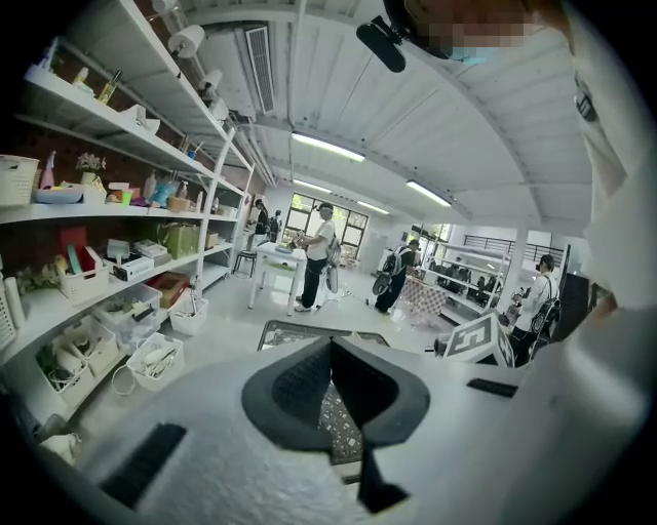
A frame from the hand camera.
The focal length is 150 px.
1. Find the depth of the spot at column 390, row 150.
2.31 m
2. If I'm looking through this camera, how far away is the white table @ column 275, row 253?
1.74 m
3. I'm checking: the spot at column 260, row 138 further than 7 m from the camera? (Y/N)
N
